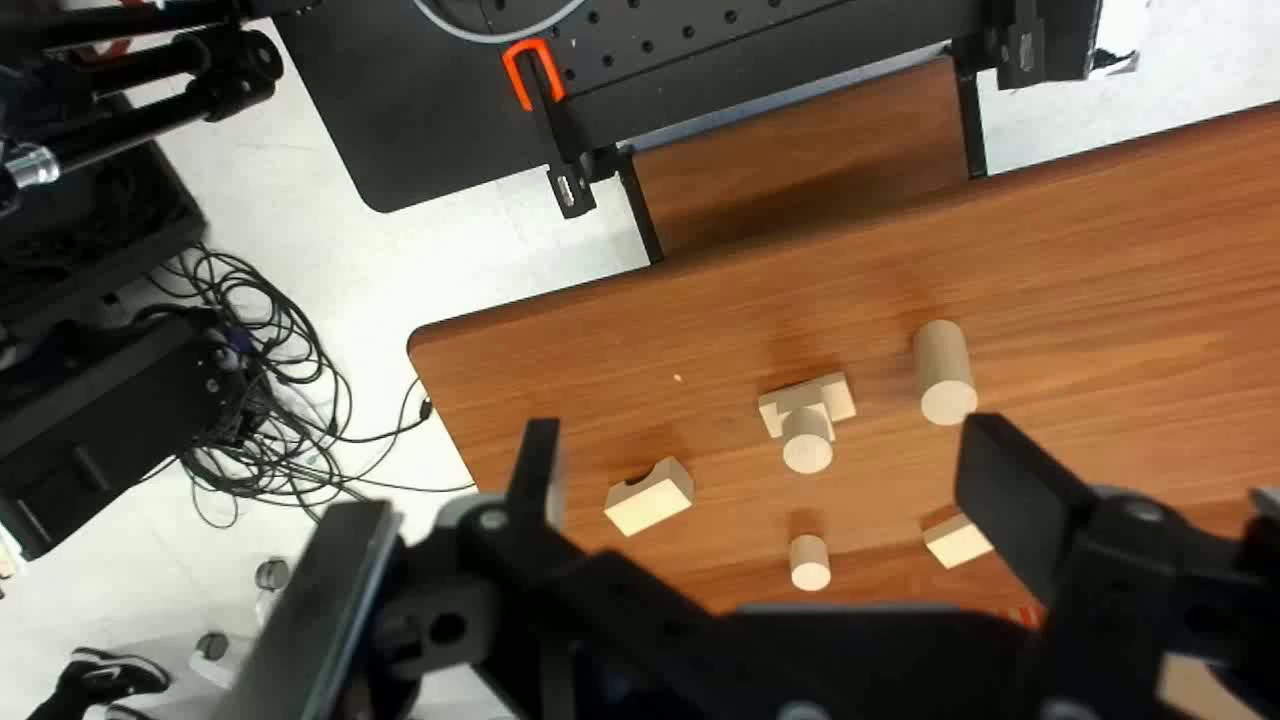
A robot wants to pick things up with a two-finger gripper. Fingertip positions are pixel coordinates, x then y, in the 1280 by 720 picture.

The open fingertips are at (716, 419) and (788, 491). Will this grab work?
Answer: No

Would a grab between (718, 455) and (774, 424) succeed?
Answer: No

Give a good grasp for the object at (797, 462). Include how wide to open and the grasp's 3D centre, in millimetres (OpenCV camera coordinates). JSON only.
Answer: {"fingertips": [[766, 388], [835, 467]], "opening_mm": 77, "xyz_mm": [105, 44, 485]}

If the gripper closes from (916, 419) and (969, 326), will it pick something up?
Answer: Yes

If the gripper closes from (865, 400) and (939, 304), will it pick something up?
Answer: No

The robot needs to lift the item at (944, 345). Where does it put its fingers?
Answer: [[897, 402], [979, 338]]

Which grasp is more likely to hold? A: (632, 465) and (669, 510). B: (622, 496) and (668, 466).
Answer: A

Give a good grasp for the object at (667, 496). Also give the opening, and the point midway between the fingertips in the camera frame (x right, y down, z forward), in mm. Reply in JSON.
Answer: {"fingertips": [[599, 482], [704, 495]], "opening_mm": 84, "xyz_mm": [7, 100, 580]}

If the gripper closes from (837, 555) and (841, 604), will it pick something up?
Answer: No

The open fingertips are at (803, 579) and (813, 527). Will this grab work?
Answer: Yes

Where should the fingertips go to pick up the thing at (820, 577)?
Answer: [[778, 553], [841, 553]]

